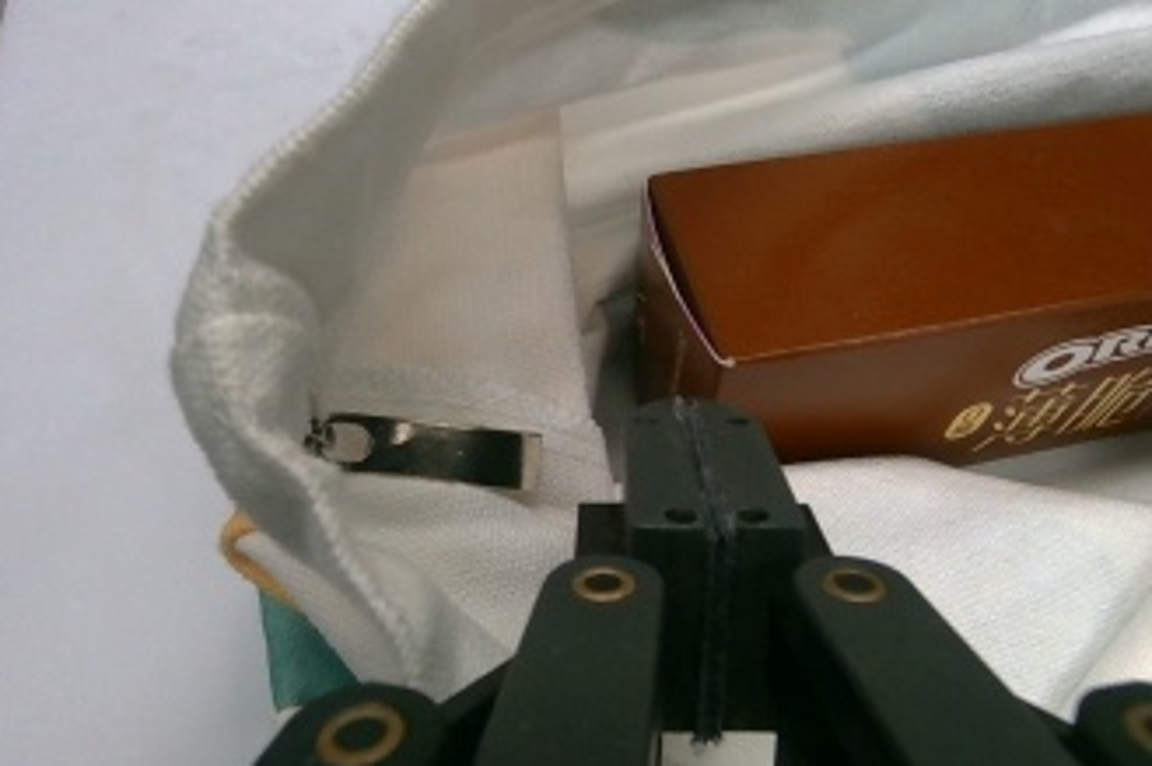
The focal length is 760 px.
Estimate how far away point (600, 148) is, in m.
0.155
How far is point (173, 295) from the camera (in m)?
0.196
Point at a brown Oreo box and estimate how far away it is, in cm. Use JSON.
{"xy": [999, 299], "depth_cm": 12.6}
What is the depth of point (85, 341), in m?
0.187
